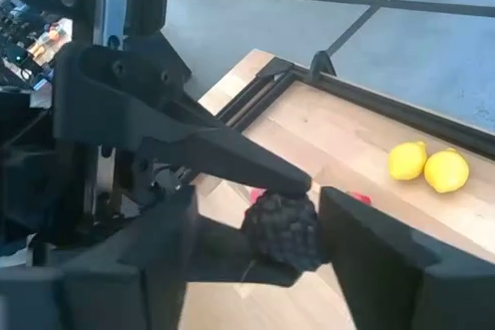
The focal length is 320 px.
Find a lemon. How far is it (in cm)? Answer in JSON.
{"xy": [407, 156], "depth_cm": 40.2}
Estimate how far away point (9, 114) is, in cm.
12.0
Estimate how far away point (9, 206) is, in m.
0.11
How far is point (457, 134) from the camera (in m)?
0.41
